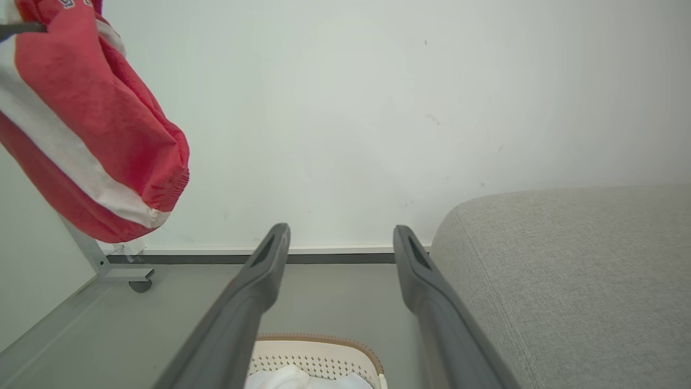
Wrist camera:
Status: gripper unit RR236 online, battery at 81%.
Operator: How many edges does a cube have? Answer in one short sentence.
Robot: A cube has twelve edges.
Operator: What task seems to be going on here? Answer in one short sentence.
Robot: It looks like laundry or clothes are being put into or taken out of a basket.
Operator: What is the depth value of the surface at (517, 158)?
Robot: approximately 636 mm
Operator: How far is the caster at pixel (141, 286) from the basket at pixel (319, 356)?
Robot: approximately 715 mm
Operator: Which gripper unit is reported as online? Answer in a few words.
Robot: Unit RR236
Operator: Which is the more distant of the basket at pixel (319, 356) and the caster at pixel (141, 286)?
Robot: the caster
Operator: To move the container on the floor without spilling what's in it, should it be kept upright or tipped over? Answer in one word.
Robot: Upright
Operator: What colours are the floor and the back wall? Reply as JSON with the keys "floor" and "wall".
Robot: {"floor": "grey", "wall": "white"}
